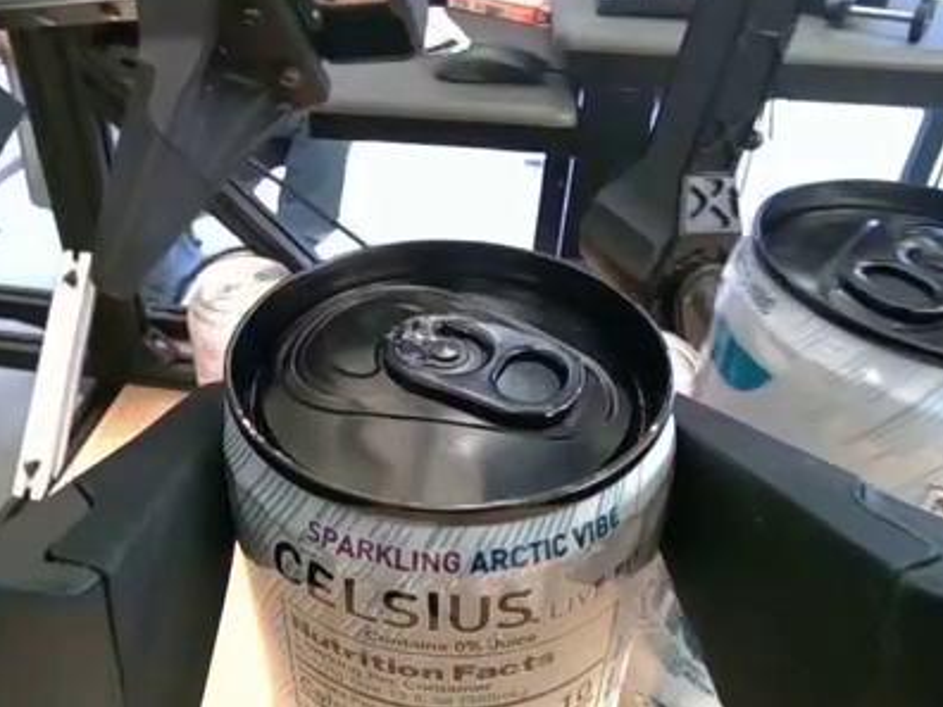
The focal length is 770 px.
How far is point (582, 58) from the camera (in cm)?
77.8
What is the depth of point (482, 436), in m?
0.087
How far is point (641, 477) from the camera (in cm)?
8.3
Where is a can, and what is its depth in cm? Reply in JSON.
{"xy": [448, 436], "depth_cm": 8.7}
